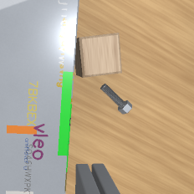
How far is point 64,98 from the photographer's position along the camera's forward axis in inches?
4.99

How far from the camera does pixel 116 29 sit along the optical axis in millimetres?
168

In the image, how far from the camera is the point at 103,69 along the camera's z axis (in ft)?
0.480

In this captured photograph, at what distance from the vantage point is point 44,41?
4.70 inches

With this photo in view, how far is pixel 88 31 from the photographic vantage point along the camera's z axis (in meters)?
0.163
